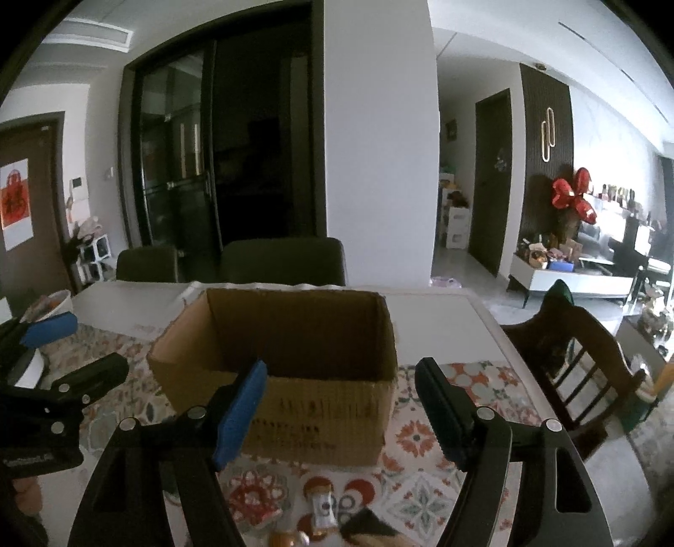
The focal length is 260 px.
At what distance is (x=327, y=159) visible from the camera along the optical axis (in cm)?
119.9

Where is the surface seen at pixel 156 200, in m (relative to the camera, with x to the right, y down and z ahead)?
(-1.341, -0.651, 1.446)

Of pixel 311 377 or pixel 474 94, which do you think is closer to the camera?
pixel 311 377

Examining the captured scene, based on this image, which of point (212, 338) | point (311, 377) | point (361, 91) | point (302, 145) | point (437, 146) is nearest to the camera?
point (212, 338)

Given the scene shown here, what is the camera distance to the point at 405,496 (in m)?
0.20

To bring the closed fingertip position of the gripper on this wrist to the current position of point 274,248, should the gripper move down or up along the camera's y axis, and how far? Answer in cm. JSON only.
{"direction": "up", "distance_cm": 15.1}

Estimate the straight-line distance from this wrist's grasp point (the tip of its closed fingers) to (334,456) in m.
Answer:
0.17

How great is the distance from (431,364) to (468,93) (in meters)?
3.84

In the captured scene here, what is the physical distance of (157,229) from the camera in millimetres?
1548

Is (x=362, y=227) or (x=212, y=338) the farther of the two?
(x=362, y=227)

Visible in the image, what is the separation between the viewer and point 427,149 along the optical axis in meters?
1.14

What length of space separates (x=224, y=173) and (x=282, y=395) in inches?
62.82

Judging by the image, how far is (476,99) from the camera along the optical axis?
2.31 m

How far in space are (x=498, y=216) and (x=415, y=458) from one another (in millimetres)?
2861

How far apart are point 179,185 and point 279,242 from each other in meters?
1.28

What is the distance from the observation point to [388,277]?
147.8cm

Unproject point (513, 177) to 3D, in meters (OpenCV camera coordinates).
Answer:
(1.666, -1.090, 1.935)

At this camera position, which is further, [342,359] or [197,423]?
[342,359]

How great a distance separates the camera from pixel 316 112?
108.5 centimetres

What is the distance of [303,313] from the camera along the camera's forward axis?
0.32 meters

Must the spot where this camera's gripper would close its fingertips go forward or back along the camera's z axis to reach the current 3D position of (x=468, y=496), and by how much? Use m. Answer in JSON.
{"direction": "back", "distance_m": 0.087}

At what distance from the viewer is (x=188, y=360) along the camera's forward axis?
257mm

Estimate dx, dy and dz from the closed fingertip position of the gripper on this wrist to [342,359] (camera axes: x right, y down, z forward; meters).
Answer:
(0.001, 0.057, 0.213)

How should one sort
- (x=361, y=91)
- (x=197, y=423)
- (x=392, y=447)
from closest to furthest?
(x=197, y=423), (x=392, y=447), (x=361, y=91)

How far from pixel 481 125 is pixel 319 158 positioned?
102.90 inches

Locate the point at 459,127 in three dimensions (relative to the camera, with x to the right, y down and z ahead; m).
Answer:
(1.710, -2.354, 2.932)

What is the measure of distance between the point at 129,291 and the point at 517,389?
1065 millimetres
